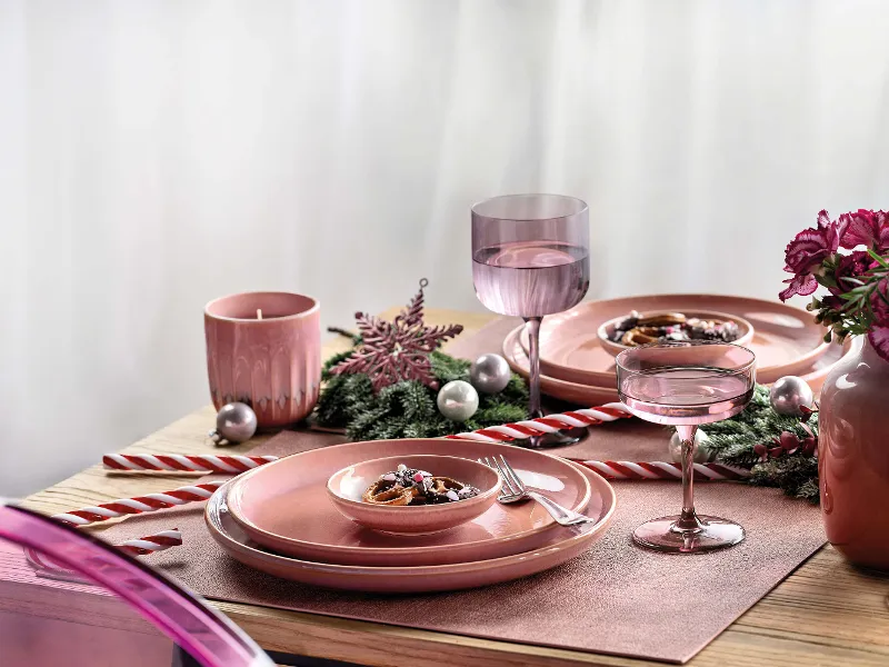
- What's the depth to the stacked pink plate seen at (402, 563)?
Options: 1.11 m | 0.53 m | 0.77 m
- 1.11 m
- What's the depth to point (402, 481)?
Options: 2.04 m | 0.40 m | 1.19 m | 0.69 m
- 1.19 m
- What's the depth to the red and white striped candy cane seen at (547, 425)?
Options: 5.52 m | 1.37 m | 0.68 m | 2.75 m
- 1.37 m
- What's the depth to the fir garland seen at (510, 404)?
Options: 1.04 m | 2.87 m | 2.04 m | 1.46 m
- 1.46 m
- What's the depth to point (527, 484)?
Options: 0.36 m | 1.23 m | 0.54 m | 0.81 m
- 1.23 m
